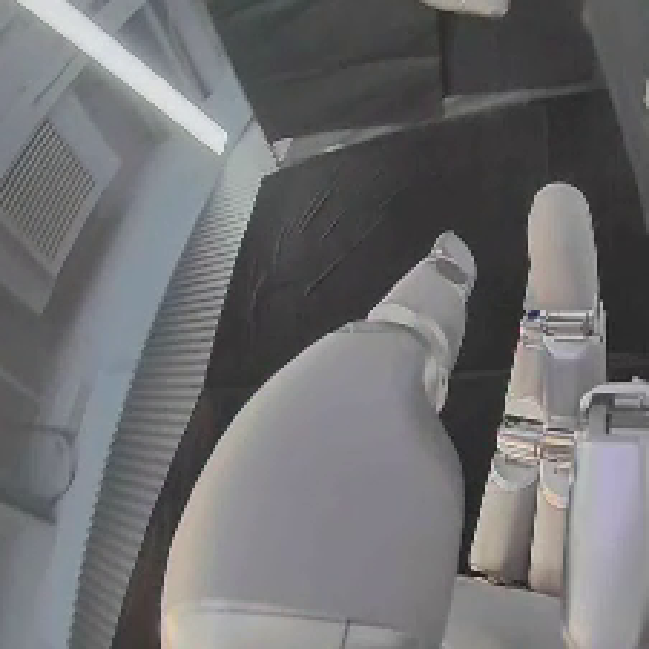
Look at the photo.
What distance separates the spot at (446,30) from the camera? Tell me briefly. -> Estimated at 109.2 centimeters.
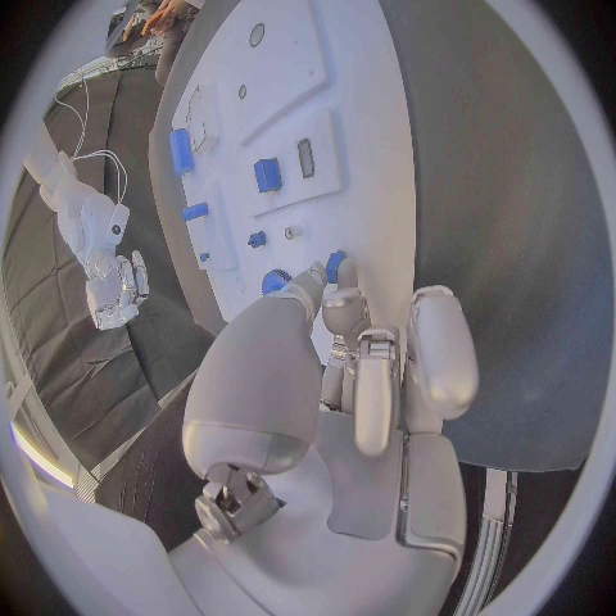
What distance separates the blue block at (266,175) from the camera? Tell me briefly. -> Estimated at 12.7 centimeters.
